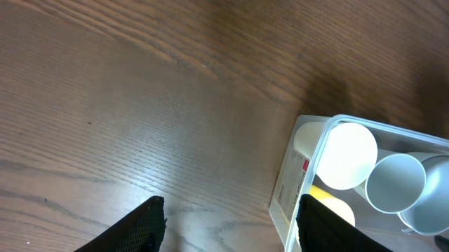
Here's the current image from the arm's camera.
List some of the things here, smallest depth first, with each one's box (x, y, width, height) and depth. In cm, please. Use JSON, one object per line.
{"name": "white cup", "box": [293, 122, 84, 68], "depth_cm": 26.1}
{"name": "yellow cup", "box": [309, 185, 46, 41], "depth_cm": 27.2}
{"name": "clear plastic bin", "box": [269, 115, 180, 137], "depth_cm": 28.7}
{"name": "white cup", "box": [355, 149, 71, 65], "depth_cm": 29.8}
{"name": "white cup", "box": [398, 154, 51, 82], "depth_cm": 33.4}

